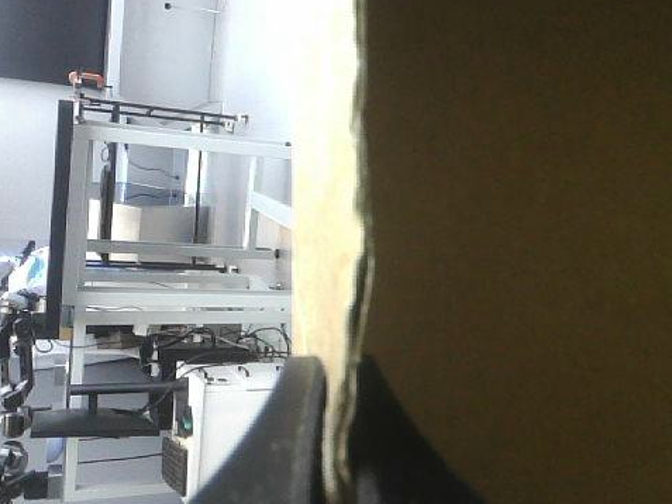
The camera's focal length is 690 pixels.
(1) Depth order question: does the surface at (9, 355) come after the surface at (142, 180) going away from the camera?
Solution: no
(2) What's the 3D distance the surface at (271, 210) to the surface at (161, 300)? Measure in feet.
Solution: 3.1
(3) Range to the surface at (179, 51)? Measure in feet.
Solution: 15.5
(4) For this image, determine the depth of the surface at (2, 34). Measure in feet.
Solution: 13.8
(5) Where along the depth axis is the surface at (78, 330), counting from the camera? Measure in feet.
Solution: 8.7
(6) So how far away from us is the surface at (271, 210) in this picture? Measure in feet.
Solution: 11.7
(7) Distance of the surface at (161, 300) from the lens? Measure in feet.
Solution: 9.3
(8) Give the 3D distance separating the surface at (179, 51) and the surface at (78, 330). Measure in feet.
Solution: 8.8
